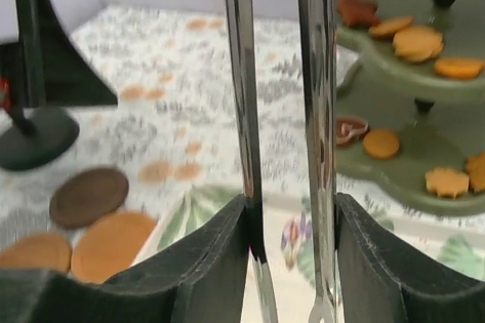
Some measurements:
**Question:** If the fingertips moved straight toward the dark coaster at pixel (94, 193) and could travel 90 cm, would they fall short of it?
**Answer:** no

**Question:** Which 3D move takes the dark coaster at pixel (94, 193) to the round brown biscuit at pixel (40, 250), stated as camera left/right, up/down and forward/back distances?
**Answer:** 3.2 cm left, 5.5 cm down, 5.0 cm back

